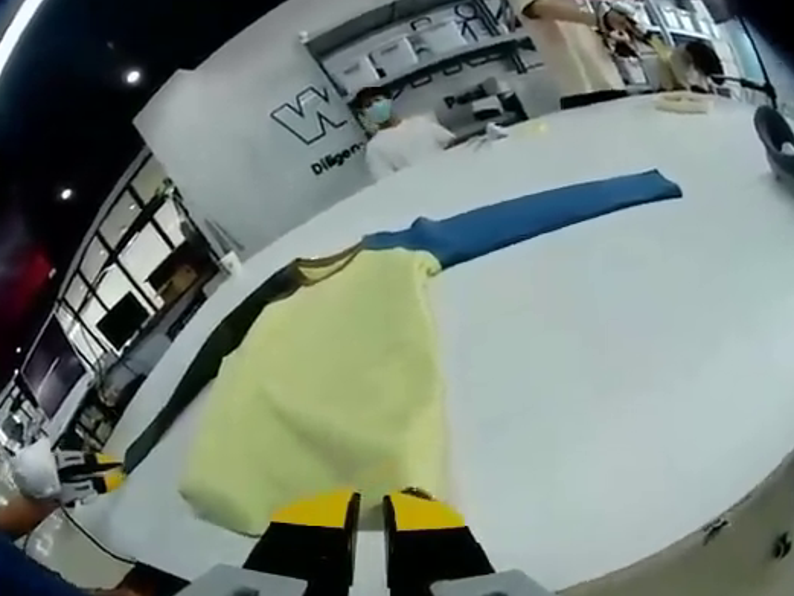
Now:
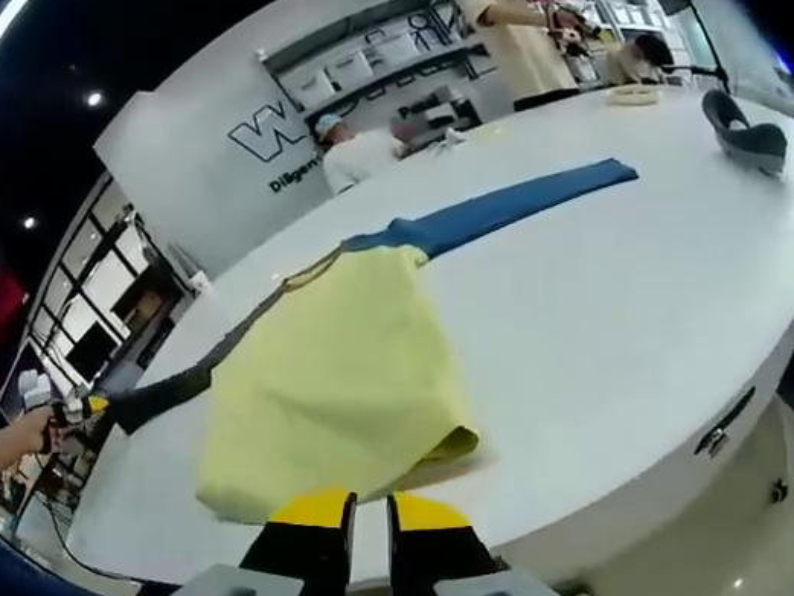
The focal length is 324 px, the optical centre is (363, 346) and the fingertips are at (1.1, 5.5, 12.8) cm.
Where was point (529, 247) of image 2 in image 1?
[552, 266]
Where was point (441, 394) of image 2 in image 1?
[413, 437]
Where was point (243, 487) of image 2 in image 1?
[227, 490]
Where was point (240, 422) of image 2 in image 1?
[234, 422]
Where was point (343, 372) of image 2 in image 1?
[334, 386]
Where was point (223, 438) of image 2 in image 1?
[216, 435]
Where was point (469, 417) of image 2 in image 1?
[436, 467]
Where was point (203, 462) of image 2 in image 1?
[193, 458]
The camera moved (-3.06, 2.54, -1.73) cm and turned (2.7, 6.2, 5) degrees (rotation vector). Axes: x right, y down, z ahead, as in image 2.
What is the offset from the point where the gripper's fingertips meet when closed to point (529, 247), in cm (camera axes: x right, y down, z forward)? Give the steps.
Same point in image 1: (552, 266)
Lens distortion: large, but it mostly cancels out here
With the camera's turn undone = (552, 266) rotated by (-2.7, -6.2, -5) degrees = (500, 272)
Disparity in x = 500 - 529 = -29 px
Pixels from centre = 500 - 363 = 137 px
Depth = (focal length * move right - pixels from centre * move ahead) / disparity = (324 * (-3.06) - 137 * (-1.73)) / (-29) = (-991.44 - (-237.01)) / (-29) = -754.43 / (-29) = 26.0 cm
Right of the camera: about 15.3 cm
Down from the camera: about -9.2 cm
Offset = (right, down, depth) - fingertips = (15.3, -9.2, 26.0) - (1.1, 5.5, 12.8) = (14.2, -14.7, 13.2) cm
Is that point where the fingertips would close? no
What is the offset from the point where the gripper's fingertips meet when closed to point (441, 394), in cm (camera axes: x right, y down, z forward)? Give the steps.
Same point in image 1: (413, 437)
Lens distortion: small
With the camera's turn undone = (413, 437) rotated by (-2.7, -6.2, -5) degrees = (386, 449)
Disparity in x = 386 - 441 = -55 px
Pixels from centre = 386 - 363 = 23 px
Depth = (focal length * move right - pixels from centre * move ahead) / disparity = (324 * (-3.06) - 23 * (-1.73)) / (-55) = (-991.44 - (-39.79)) / (-55) = -951.65 / (-55) = 17.3 cm
Right of the camera = (x - centre x) * depth / focal length = (441 - 363) * 17.3 / 324 = 4.2 cm
Down from the camera = (y - centre y) * depth / focal length = (394 - 346) * 17.3 / 324 = 2.6 cm
Offset = (right, down, depth) - fingertips = (4.2, 2.6, 17.3) - (1.1, 5.5, 12.8) = (3.1, -2.9, 4.5) cm
Is that point where the fingertips would close? no
